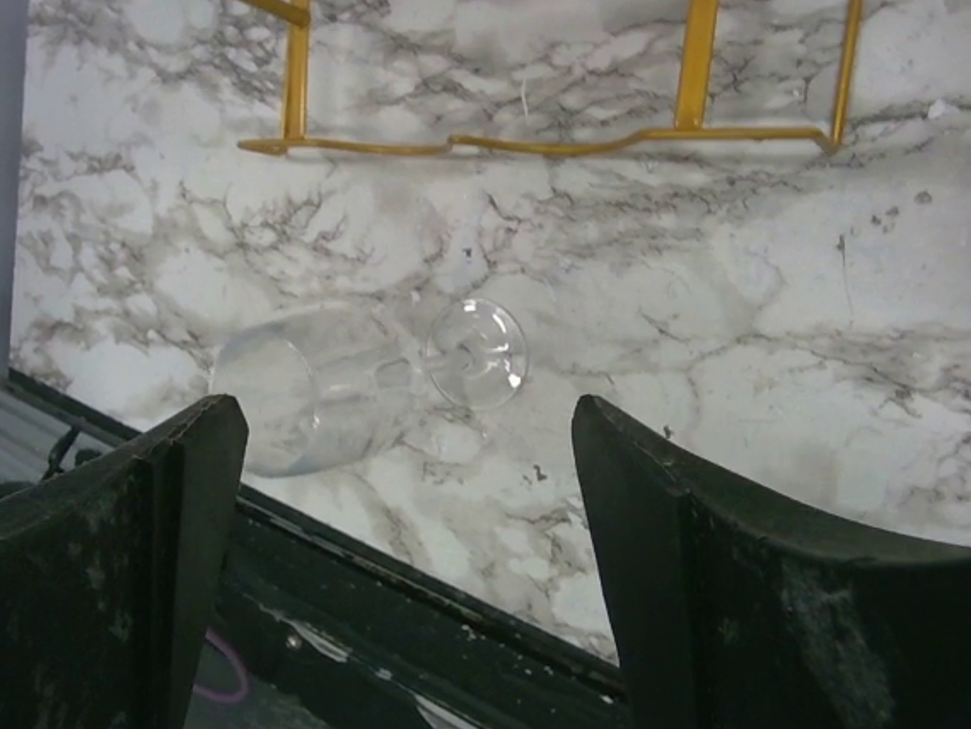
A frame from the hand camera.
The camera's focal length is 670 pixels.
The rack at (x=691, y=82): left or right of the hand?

Right.

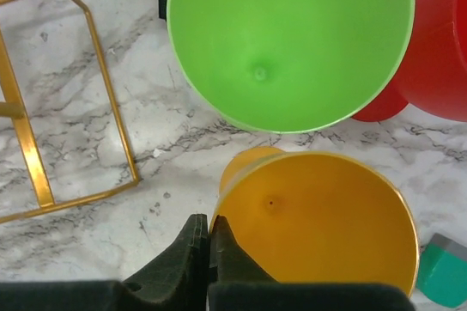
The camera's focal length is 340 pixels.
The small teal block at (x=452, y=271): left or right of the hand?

Right.

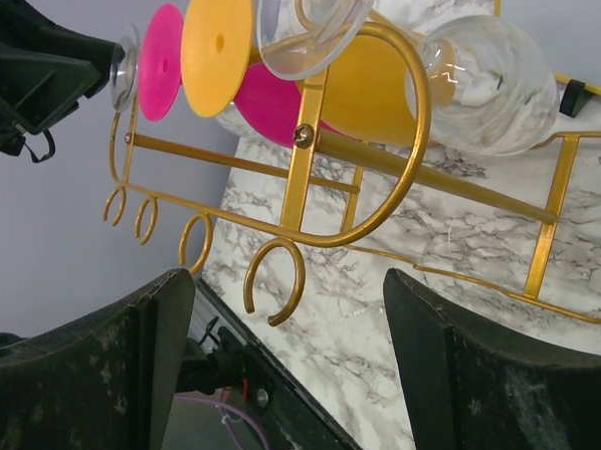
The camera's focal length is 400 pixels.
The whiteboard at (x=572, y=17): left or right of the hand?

Right.

